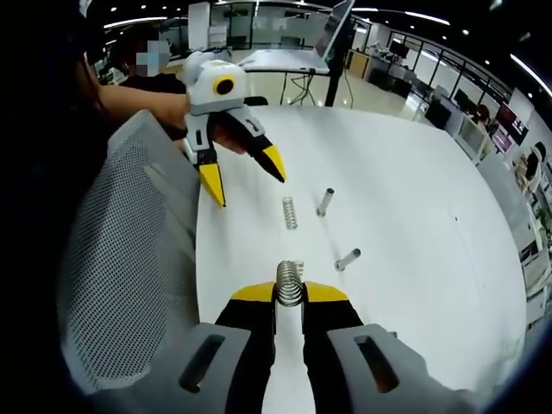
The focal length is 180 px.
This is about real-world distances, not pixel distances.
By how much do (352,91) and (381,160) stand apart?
137.39 inches

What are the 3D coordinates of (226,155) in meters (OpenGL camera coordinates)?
(-0.123, 0.105, -0.370)

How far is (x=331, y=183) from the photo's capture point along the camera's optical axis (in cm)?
34.5

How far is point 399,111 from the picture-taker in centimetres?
281.6

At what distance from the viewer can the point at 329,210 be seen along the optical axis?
1.005 feet

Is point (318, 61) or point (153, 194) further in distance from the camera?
point (318, 61)

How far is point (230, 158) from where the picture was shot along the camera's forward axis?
366 millimetres

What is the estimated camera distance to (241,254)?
0.819 feet

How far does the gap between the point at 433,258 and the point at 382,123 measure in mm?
497

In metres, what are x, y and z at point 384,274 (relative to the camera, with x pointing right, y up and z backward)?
(0.158, -0.110, -0.241)

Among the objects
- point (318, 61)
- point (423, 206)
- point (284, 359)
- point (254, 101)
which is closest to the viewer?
point (284, 359)

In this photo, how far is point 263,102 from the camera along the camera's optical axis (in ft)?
3.46

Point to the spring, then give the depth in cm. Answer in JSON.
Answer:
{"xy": [291, 283], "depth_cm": 11.4}

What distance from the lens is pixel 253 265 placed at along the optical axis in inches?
9.51

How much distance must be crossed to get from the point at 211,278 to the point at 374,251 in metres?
0.25

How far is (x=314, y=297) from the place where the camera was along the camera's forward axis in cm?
8.6

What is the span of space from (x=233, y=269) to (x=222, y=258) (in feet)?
0.08

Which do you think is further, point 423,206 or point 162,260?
point 423,206
